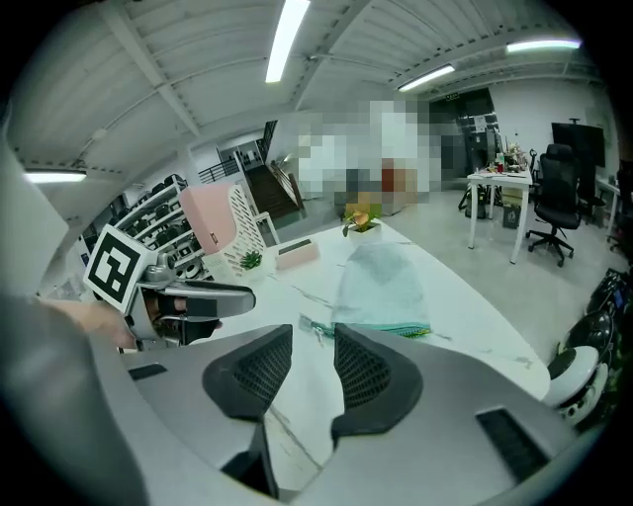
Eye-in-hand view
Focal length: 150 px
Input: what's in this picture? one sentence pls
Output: A wide fisheye view past a gripper's dark jaws shows a white marble-patterned table with a light blue cloth-like item and small potted plants on it, in an office or workshop space.
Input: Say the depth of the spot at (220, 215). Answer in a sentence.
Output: From where the picture was taken, the spot at (220, 215) is about 41.2cm away.
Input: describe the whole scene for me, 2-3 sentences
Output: The camera looks out over a gripper at a white marbled table holding a light blue fabric item, small plants and a pink organizer, with a black-and-white square marker on a device at the left. Behind it is a bright indoor space with a white ceiling, strip lights, a staircase, shelving, and a desk with a black office chair. Part of the background is pixelated.
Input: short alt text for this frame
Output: Gripper view over a white marble-look table
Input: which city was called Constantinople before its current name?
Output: Istanbul was formerly known as Constantinople.
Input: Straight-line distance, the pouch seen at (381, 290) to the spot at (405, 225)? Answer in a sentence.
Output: Taking depth into account, the pouch seen at (381, 290) and the spot at (405, 225) are 236.6cm apart.
